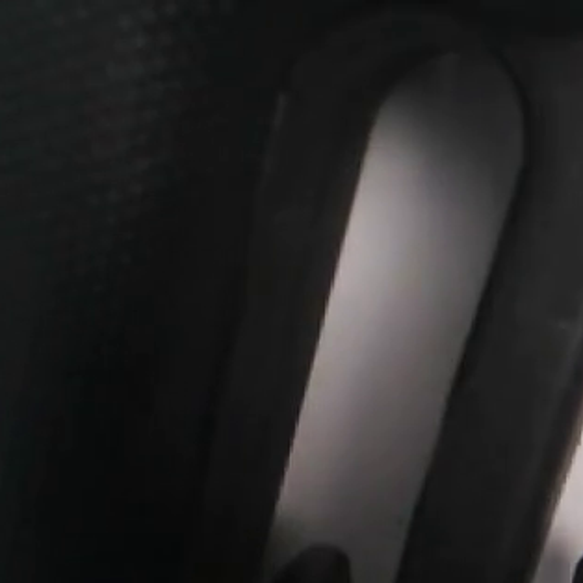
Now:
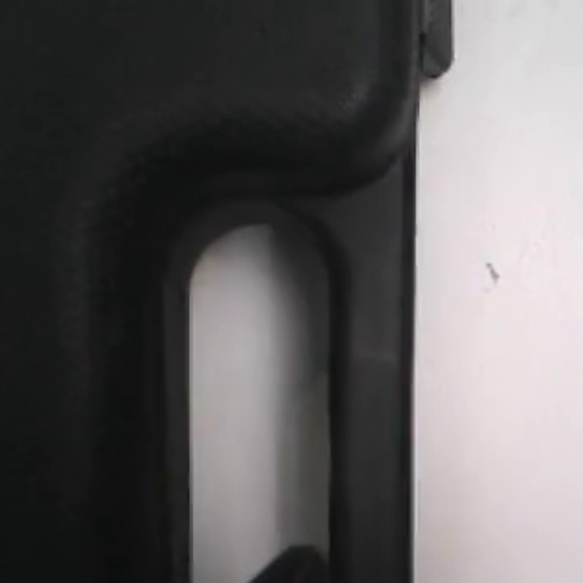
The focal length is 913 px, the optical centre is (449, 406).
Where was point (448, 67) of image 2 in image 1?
out of view
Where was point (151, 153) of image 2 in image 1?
out of view
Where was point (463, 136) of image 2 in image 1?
out of view
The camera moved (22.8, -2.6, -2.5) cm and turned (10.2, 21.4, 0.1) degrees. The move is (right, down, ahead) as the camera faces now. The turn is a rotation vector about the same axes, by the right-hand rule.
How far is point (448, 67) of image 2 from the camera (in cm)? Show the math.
In image 1: out of view, so can't triangulate
Depth by eye ~ 18.1 cm
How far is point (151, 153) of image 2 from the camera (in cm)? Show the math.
In image 1: out of view, so can't triangulate
Depth by eye ~ 12.6 cm
